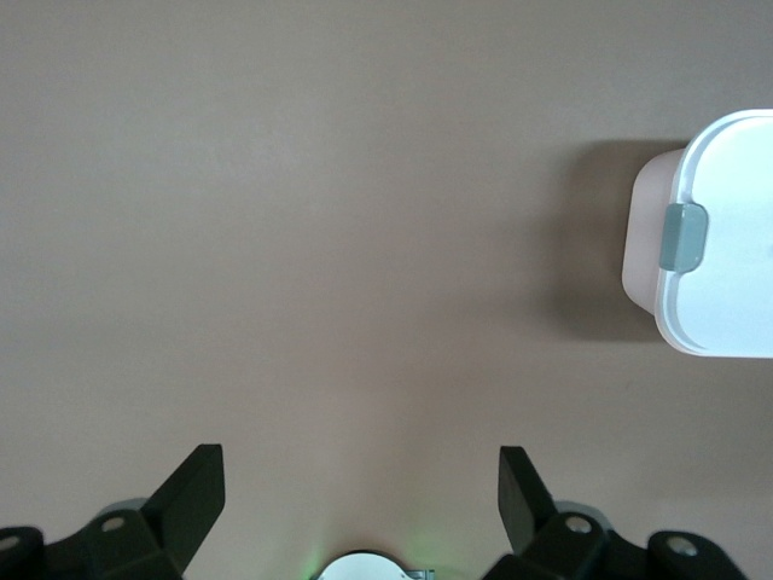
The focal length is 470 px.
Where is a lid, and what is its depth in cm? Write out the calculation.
Location: (715, 283)
Opposite edges: (714, 123), (714, 355)
Span in the image = 355 - 123 = 232 px
Real span ≈ 22.8 cm
Distance = focal length * real span / span in the image = 470 * 22.8 / 232 = 46.2 cm
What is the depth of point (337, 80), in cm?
55.2
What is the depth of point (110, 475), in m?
0.677
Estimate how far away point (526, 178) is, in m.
0.578
